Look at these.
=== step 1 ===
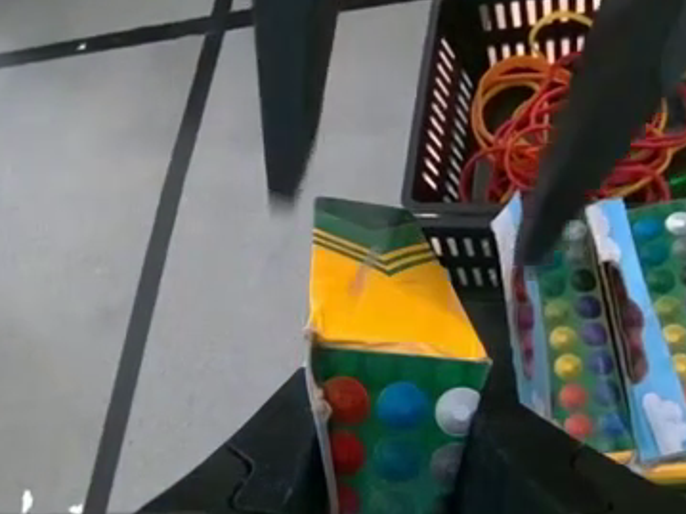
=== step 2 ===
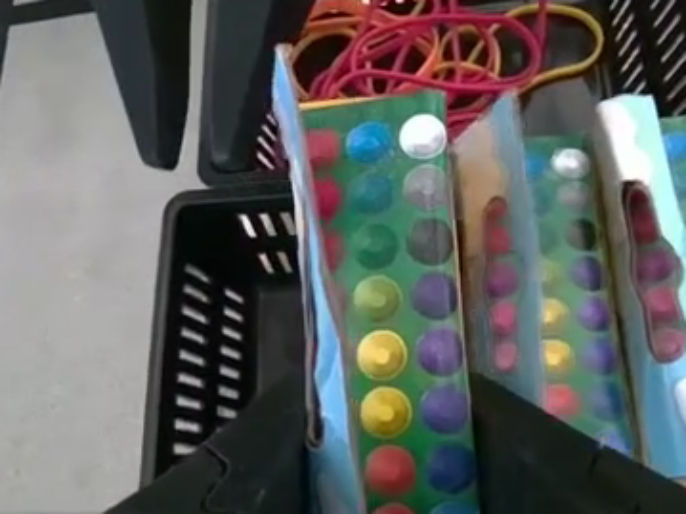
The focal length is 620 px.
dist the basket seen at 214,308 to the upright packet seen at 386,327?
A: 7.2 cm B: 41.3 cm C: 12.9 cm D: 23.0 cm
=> C: 12.9 cm
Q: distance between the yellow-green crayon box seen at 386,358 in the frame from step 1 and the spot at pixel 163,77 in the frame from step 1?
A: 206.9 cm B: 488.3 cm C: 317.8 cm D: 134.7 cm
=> A: 206.9 cm
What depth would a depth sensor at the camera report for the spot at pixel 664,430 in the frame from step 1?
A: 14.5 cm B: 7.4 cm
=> A: 14.5 cm
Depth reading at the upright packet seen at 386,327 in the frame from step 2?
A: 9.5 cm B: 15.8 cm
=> A: 9.5 cm
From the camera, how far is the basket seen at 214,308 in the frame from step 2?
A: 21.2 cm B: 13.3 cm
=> A: 21.2 cm
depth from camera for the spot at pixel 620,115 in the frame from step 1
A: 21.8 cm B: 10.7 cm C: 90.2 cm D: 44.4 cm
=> B: 10.7 cm
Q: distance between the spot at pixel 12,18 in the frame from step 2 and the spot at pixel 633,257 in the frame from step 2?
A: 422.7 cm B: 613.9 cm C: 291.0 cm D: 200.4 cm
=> D: 200.4 cm
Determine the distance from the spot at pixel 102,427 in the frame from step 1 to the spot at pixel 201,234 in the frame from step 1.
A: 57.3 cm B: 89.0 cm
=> A: 57.3 cm
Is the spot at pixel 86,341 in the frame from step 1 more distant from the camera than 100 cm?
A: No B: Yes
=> B: Yes
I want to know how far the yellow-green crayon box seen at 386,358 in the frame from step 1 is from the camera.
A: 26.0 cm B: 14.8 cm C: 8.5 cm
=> C: 8.5 cm
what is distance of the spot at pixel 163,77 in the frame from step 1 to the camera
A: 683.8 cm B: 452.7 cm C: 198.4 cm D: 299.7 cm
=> C: 198.4 cm
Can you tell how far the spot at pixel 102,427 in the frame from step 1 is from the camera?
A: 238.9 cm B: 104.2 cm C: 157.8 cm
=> C: 157.8 cm
